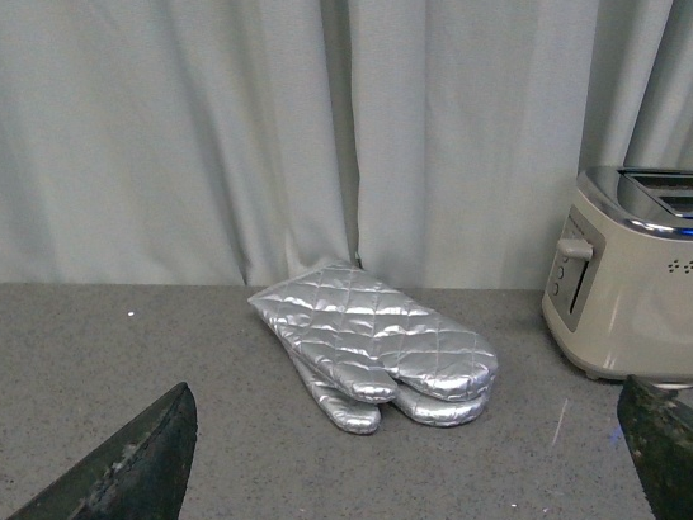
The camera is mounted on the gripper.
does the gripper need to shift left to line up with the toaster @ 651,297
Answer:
no
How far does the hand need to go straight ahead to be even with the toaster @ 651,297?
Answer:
12.6 inches
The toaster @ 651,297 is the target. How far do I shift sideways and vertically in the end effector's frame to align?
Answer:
right by 10.3 inches, down by 6.3 inches
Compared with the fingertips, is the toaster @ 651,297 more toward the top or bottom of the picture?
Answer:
top
